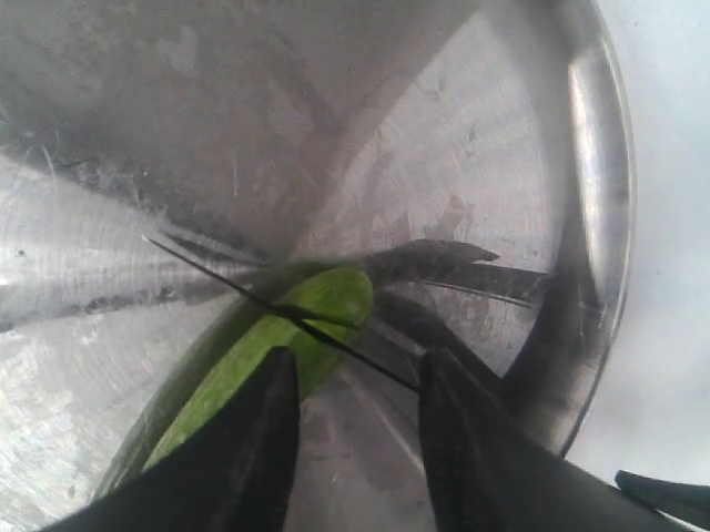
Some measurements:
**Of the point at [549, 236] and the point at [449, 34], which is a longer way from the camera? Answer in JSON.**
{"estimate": "point at [549, 236]"}

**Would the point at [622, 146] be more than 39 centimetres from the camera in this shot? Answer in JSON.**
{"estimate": false}

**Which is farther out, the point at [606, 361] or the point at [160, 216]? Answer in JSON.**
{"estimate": "point at [606, 361]"}

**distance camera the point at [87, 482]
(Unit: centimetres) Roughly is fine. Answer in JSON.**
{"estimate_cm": 14}

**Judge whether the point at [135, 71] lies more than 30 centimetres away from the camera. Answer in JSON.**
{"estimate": false}

